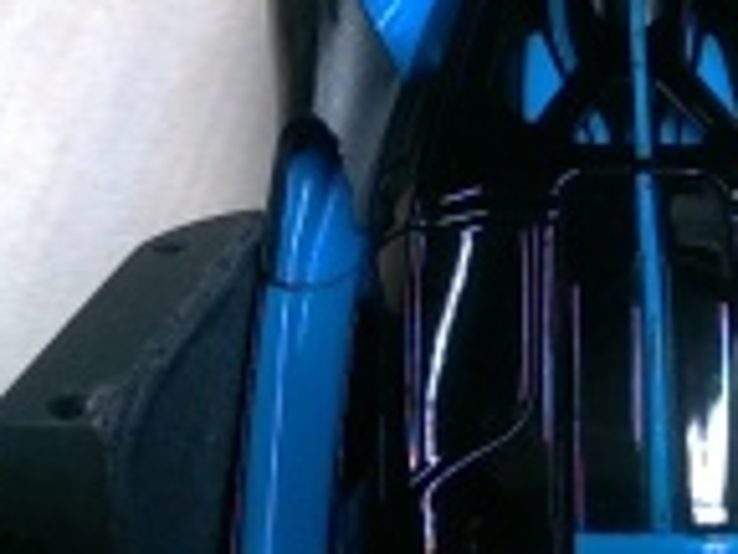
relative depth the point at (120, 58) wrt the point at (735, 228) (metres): 0.059
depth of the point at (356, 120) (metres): 0.086
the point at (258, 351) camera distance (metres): 0.083
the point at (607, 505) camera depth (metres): 0.071
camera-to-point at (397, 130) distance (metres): 0.085
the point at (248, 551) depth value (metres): 0.078
